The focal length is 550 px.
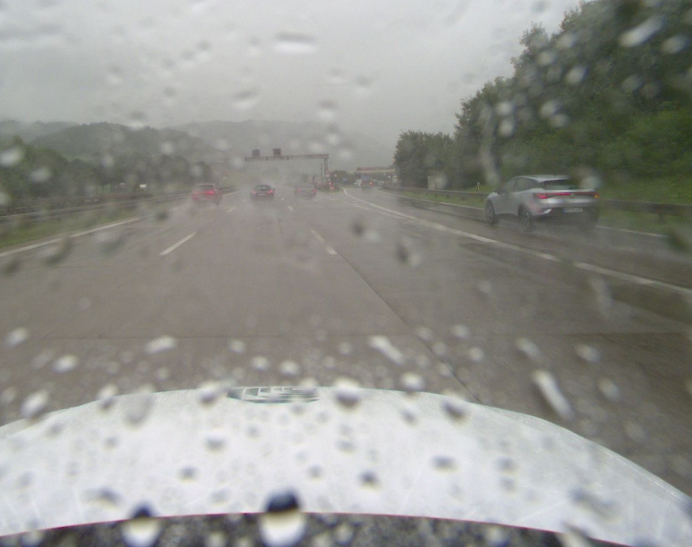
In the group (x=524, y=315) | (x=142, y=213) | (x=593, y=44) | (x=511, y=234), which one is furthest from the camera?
(x=593, y=44)

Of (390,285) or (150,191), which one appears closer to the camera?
(390,285)

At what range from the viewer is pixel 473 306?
7304 millimetres

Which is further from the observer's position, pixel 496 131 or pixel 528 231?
pixel 496 131

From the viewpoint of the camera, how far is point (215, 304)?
703 centimetres

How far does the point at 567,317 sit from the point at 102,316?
5.40m

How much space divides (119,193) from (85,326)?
88.9 ft

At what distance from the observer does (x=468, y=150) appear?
5062 centimetres

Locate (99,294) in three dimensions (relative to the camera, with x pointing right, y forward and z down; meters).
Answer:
(-3.57, 7.63, 0.30)

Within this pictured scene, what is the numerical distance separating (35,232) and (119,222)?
7.89m

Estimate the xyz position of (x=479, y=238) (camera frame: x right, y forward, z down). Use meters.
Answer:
(3.33, 15.01, -1.00)

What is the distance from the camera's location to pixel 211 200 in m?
35.1

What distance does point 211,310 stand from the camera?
6.84 metres

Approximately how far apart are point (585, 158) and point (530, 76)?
569 inches

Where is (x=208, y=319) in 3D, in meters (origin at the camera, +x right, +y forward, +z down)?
(-1.60, 6.22, 0.50)

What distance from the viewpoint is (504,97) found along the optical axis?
4767cm

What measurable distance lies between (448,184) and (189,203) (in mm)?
31627

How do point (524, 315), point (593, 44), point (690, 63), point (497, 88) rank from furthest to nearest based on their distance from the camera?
point (497, 88), point (593, 44), point (690, 63), point (524, 315)

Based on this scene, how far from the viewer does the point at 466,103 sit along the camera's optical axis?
52.8 meters

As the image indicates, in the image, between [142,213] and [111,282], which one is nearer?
[111,282]

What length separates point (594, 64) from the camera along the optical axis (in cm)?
3879

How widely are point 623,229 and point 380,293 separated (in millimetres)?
9620

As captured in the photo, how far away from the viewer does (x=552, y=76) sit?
41.1 m
